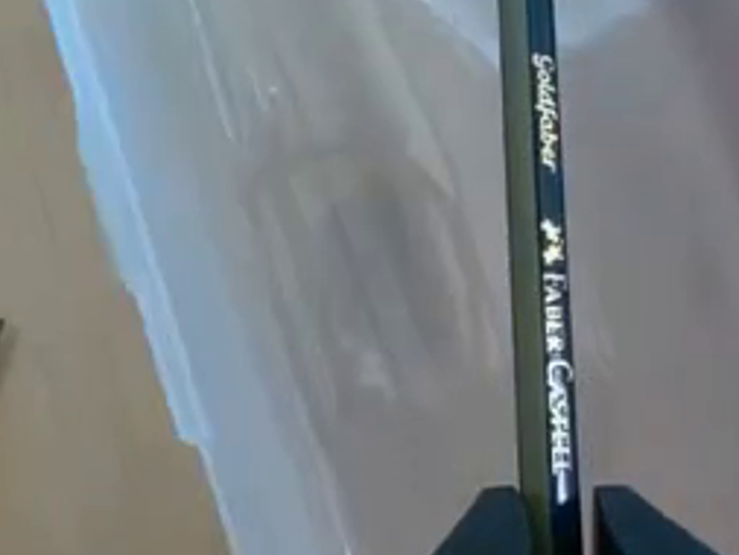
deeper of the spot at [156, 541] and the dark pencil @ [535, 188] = The spot at [156, 541]
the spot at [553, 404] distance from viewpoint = 9.8 cm
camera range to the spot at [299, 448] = 16.5 cm
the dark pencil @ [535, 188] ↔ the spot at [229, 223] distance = 7.9 cm
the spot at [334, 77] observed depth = 17.7 cm
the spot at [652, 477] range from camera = 15.6 cm
